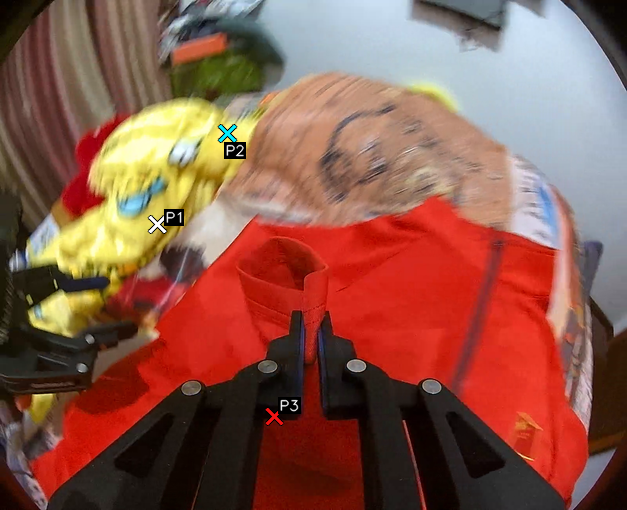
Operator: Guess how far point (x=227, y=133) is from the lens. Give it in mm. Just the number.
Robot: 318
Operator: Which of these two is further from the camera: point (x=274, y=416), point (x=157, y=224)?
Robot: point (x=157, y=224)
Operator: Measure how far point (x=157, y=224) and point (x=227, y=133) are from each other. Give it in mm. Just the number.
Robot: 174
